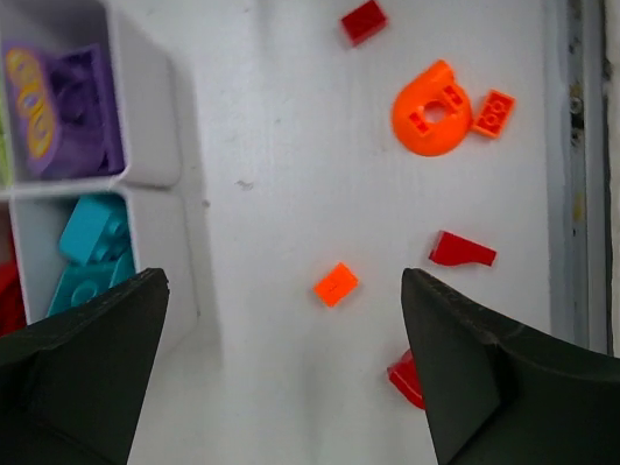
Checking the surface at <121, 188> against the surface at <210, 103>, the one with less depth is the surface at <121, 188>.
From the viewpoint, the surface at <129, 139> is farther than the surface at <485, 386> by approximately 139 mm.
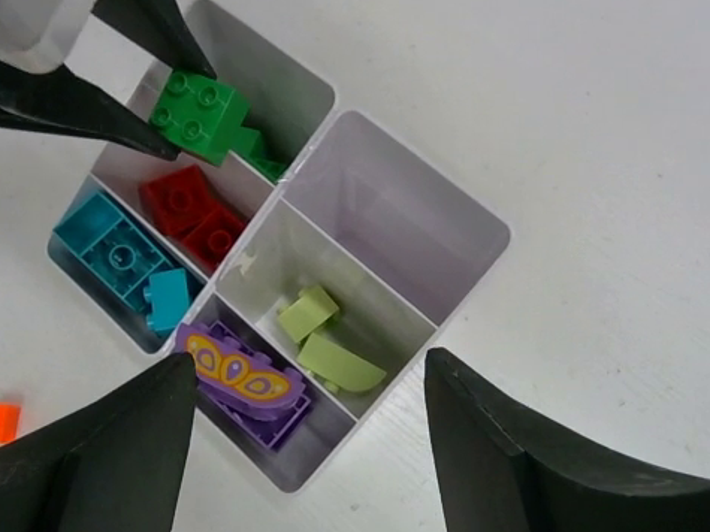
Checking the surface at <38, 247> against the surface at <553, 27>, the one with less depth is the surface at <38, 247>.
